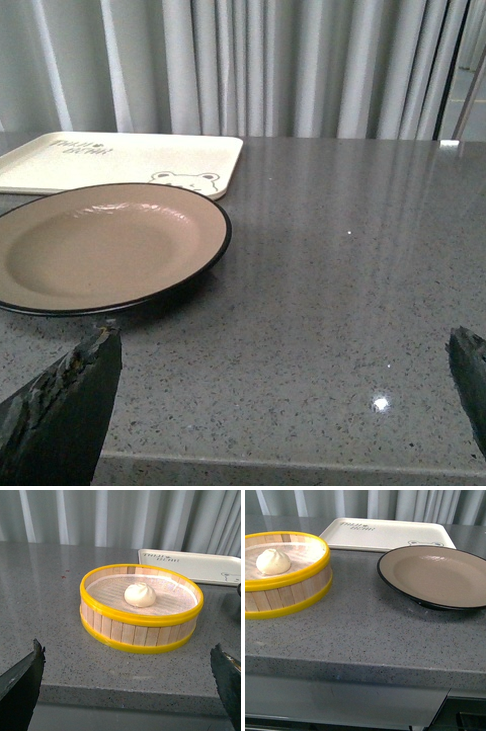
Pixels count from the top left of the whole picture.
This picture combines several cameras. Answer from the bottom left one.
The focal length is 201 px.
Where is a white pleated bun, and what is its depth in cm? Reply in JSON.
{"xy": [140, 595], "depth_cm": 35.1}
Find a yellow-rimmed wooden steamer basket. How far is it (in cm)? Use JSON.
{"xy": [140, 633], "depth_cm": 28.0}
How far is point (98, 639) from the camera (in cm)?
31.8
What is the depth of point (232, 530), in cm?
73.2
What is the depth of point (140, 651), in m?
0.297
